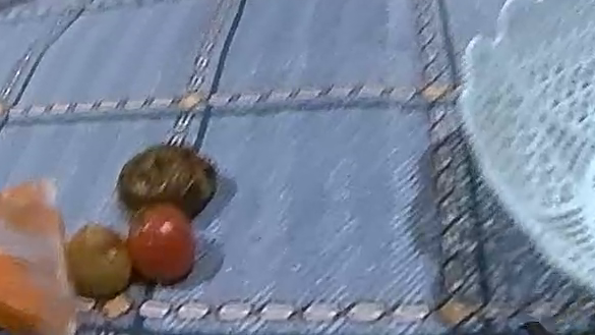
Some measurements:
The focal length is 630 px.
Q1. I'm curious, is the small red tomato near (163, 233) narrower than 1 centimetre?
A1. no

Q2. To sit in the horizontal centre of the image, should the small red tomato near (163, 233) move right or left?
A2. right

